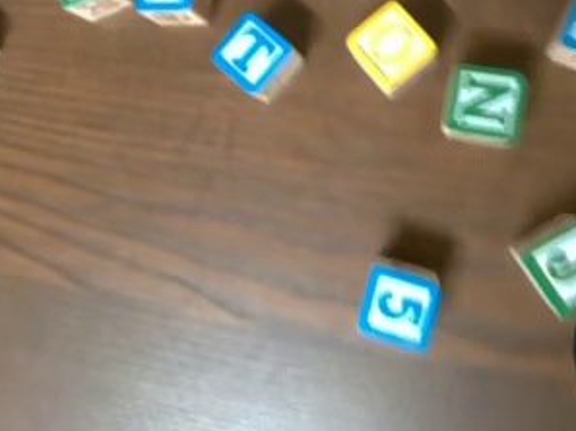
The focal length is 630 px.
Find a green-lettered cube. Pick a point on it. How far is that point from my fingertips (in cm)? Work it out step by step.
Where the fingertips would meet: at (233, 356), depth ~ 9.5 cm
Green-lettered cube: at (487, 90), depth ~ 27.1 cm
Forward = object depth - fingertip depth = 27.1 - 9.5 = 17.6 cm
Right of the fingertips ~ 10.9 cm
Down from the fingertips ~ -5.0 cm
Distance = sqrt(forward**2 + right**2 + down**2) = sqrt(17.6**2 + 10.9**2 + (-5.0)**2) = 21.3 cm
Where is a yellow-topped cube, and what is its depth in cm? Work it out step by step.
Location: (392, 49)
Opposite edges: (367, 18), (414, 74)
Size in pixels = sqrt((414 - 367)**2 + (74 - 18)**2) = 73 px
True size ~ 3.4 cm
Depth = focal length * true size / size in pixels = 630 * 3.4 / 73 = 29.3 cm
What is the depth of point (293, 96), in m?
0.33
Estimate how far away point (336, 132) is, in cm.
31.7
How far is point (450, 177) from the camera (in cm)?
30.0
